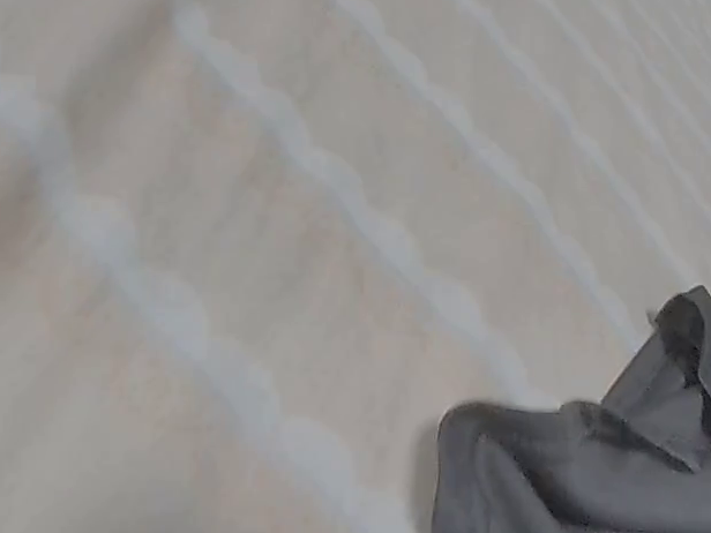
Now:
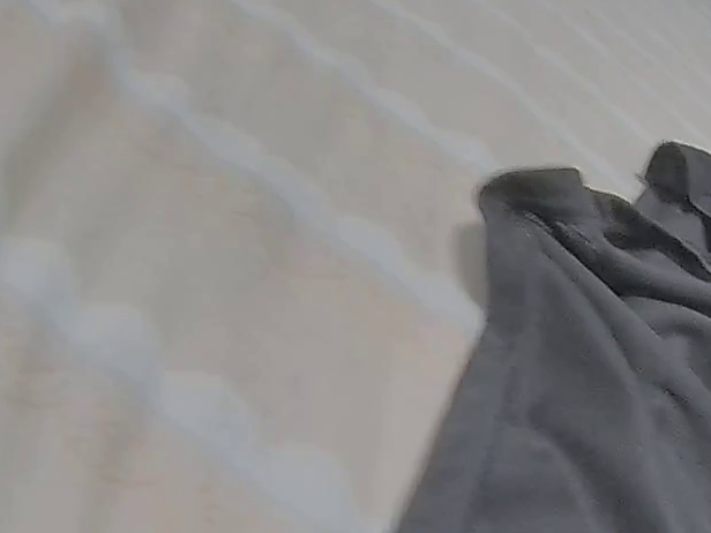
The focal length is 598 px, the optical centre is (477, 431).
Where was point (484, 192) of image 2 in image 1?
[452, 413]
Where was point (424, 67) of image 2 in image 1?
[433, 176]
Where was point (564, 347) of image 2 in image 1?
out of view
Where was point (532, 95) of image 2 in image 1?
[554, 211]
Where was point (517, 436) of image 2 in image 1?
out of view
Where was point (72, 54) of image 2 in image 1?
out of view
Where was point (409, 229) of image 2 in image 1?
[364, 436]
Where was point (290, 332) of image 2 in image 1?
out of view
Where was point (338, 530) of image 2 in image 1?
out of view
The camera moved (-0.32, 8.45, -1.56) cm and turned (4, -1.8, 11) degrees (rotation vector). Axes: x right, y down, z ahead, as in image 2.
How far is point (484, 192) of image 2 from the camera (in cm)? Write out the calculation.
In image 1: (452, 413)
Lens distortion: too large to triangulate
Depth ≈ 18.4 cm
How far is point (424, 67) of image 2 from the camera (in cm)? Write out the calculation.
In image 1: (433, 176)
Lens distortion: too large to triangulate
Depth ≈ 24.1 cm
